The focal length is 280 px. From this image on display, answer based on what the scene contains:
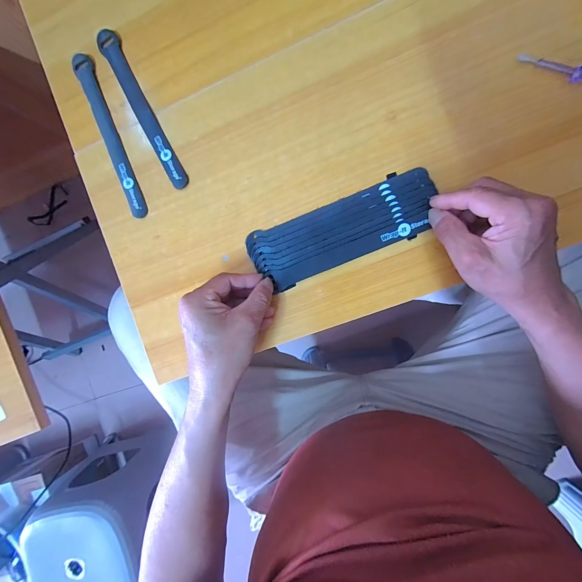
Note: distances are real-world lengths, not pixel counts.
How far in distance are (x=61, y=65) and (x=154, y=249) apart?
0.247 m

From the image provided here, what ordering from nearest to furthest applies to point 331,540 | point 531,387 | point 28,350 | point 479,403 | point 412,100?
point 331,540 < point 412,100 < point 531,387 < point 479,403 < point 28,350

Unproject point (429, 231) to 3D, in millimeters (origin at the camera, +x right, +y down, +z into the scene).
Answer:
(142, -61, 285)

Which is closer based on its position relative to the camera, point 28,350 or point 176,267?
point 176,267

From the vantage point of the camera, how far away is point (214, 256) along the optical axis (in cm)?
32.2

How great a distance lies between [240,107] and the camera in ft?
1.009

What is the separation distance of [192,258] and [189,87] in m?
0.192

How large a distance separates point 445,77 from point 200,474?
1.480 ft

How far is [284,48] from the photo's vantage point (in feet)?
0.992

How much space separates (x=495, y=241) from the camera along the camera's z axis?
22.8 centimetres

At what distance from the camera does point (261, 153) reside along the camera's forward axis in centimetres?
30.7

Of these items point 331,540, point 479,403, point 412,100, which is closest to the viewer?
point 331,540

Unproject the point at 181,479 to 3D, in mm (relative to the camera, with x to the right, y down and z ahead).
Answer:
(-101, 172, 255)

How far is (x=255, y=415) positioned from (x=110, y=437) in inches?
31.96

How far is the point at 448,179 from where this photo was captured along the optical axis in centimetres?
28.1

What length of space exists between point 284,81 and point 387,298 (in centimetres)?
25.9

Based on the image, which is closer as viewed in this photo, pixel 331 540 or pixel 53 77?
pixel 331 540

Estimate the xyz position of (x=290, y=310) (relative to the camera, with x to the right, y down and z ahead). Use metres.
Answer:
(-0.001, 0.022, 0.313)

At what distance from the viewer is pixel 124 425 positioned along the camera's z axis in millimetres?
940

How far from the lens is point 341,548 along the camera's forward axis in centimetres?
22.7

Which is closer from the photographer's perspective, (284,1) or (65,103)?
(284,1)

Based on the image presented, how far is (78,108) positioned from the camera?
331mm

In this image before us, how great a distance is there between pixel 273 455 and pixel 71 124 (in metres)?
0.491
